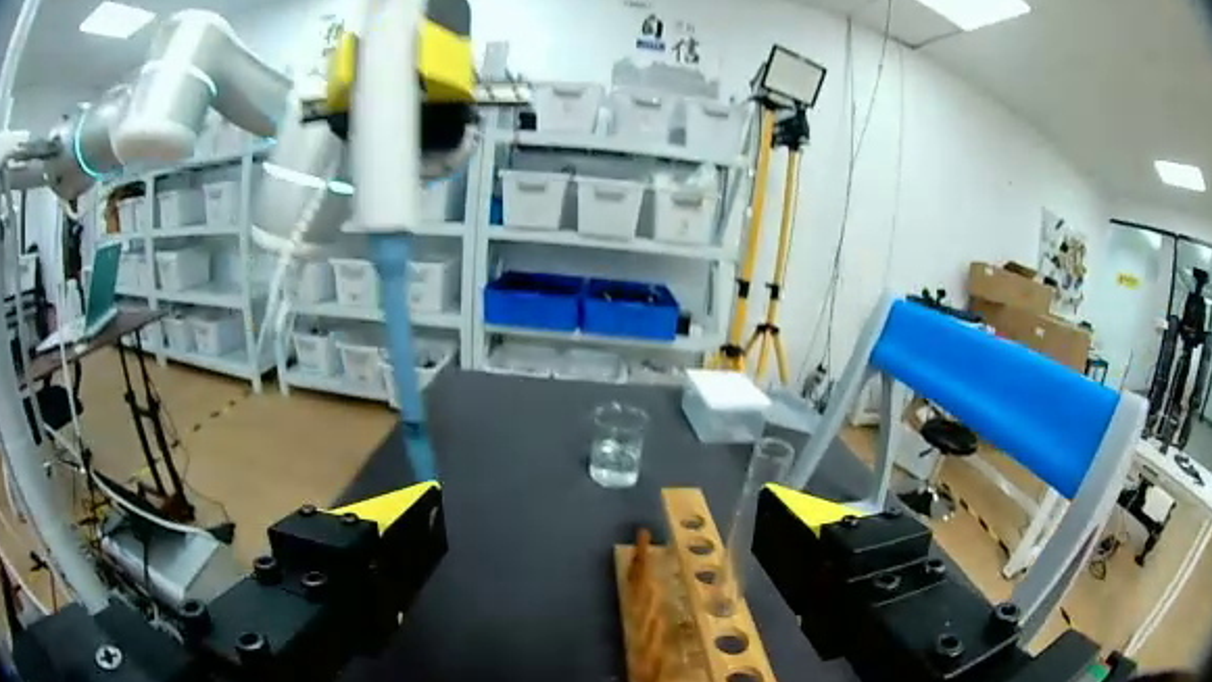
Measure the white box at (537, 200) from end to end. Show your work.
Physical size ~ 25.4 cm
Edges: (503, 200), (564, 200)
Size in the image = 564 - 503 = 61 px
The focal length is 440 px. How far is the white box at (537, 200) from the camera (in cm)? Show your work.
Depth = focal length * physical size / size in the image = 440 * 25.4 / 61 = 183.2 cm
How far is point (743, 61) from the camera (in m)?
2.100
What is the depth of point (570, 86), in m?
1.630
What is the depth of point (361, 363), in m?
1.949
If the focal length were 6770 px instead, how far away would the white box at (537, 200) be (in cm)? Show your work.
Depth = focal length * physical size / size in the image = 6770 * 25.4 / 61 = 2819.0 cm
